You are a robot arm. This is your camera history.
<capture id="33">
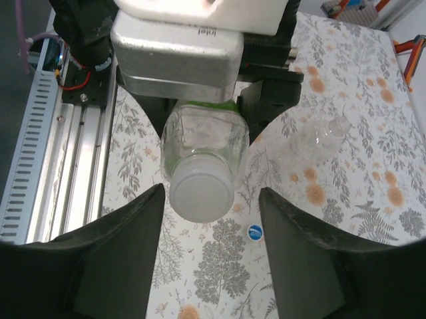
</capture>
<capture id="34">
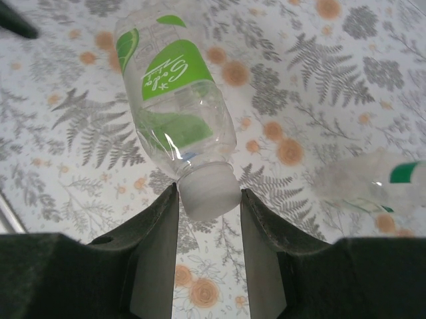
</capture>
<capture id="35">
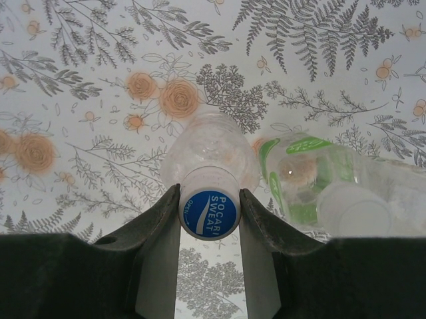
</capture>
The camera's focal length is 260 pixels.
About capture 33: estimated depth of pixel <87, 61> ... 436 mm
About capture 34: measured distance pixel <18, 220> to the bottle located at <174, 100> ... 360 mm
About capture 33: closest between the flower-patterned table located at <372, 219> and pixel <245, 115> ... pixel <245, 115>
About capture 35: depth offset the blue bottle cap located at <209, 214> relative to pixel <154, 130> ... -160 mm
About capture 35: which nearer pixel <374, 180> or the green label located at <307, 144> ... the green label located at <307, 144>
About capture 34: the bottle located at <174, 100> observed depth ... 145 mm
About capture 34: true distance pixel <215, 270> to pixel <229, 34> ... 359 mm
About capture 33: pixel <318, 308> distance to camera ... 71 mm
